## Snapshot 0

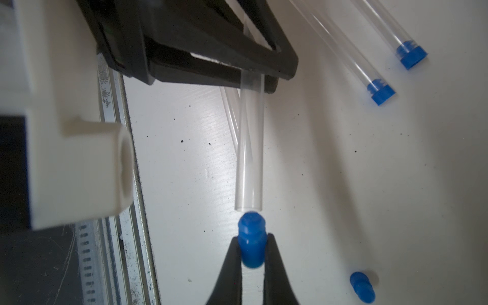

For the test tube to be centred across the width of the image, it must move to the left.
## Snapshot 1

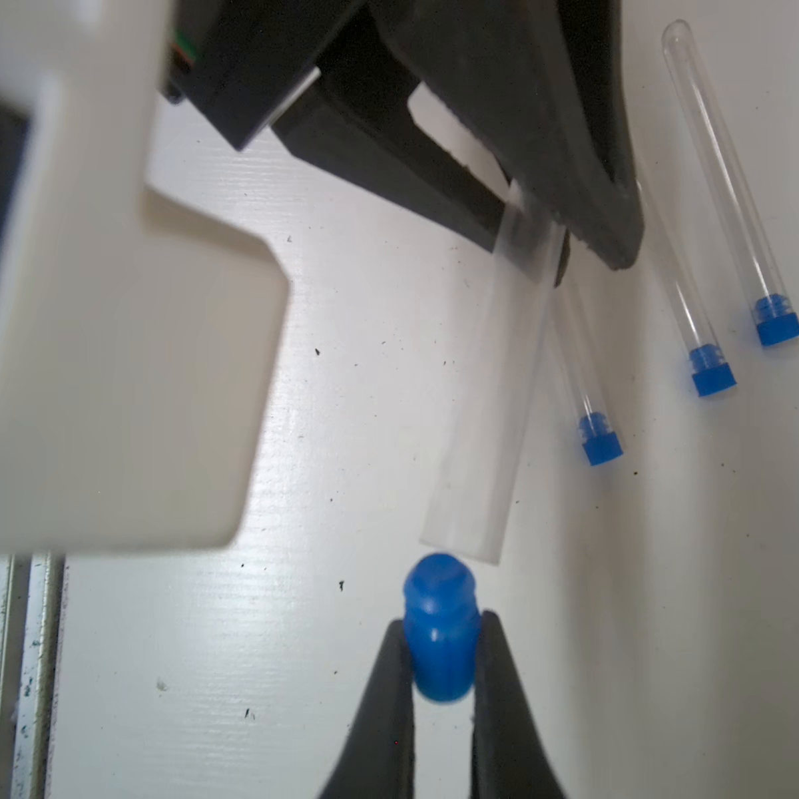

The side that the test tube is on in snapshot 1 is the right.
